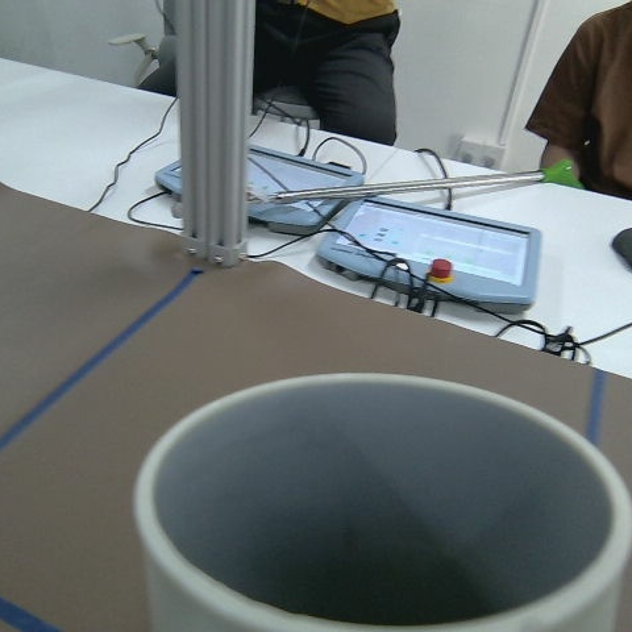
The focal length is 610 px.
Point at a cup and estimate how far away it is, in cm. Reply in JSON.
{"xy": [348, 500], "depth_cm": 14.6}
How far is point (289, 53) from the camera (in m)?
1.519
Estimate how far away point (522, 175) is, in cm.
114.8
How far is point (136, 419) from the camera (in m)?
0.468
